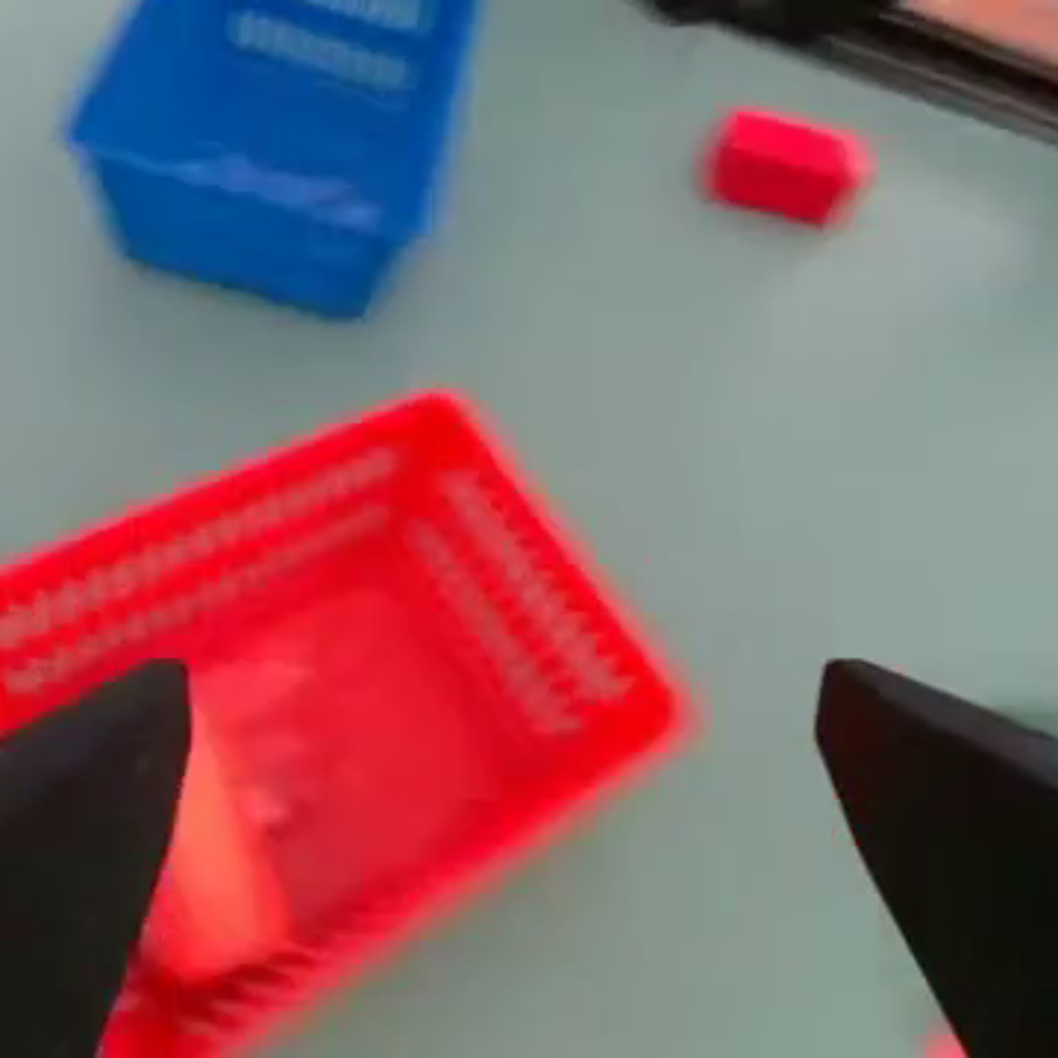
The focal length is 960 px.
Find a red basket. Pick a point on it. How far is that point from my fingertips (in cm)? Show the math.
Where the fingertips would meet: at (504, 704), depth ≈ 11.0 cm
Red basket: at (430, 686), depth ≈ 27.9 cm
Forward = object depth - fingertip depth = 27.9 - 11.0 = 16.9 cm
Right of the fingertips ≈ -0.6 cm
Down from the fingertips ≈ 2.4 cm
Distance = sqrt(forward^2 + right^2 + down^2) = sqrt(16.9^2 + (-0.6)^2 + 2.4^2) = 17.1 cm
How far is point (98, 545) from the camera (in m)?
0.220
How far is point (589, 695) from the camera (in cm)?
25.2
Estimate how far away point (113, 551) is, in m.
0.225
